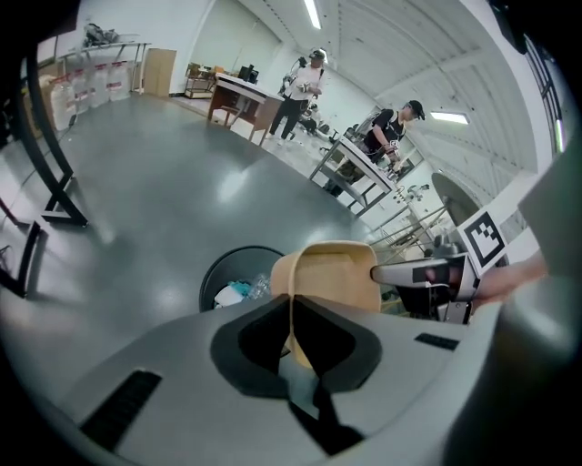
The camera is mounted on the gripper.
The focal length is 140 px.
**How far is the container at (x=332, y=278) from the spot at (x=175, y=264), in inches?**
20.8 inches.

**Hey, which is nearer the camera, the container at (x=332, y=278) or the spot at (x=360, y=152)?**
The container at (x=332, y=278).

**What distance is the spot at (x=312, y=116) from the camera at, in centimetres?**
400.1 centimetres.

